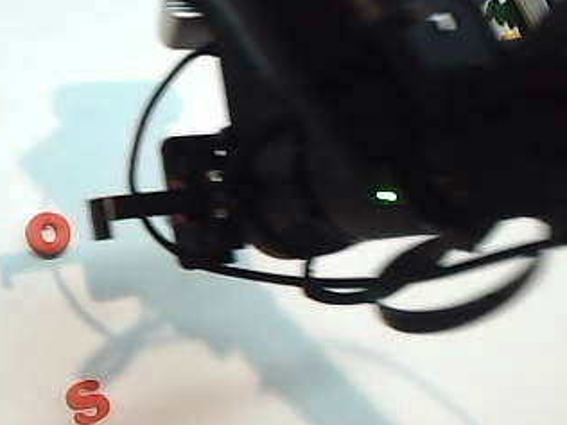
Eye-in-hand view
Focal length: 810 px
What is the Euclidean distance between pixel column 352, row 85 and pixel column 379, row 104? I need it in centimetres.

I get 1.0 cm.

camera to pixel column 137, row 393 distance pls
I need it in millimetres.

I'd estimate 457 mm.

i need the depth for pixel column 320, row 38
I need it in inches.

Looks like 9.5 in.

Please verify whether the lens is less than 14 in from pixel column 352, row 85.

Yes

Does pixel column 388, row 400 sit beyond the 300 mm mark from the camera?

Yes

